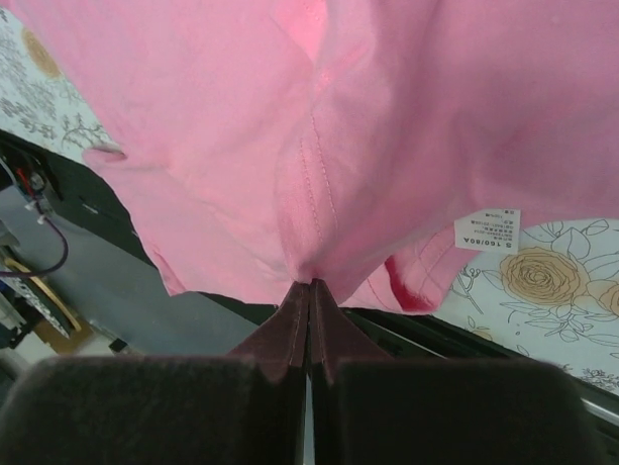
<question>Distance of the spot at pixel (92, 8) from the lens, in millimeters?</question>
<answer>~262 millimeters</answer>
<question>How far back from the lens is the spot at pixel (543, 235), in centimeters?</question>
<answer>~18.6 centimeters</answer>
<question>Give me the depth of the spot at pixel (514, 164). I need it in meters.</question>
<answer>~0.168 meters</answer>
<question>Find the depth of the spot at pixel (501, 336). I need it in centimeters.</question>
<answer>~23.9 centimeters</answer>
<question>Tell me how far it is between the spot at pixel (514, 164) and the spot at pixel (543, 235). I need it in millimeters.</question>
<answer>~43 millimeters</answer>
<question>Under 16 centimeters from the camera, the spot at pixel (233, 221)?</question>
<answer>No</answer>
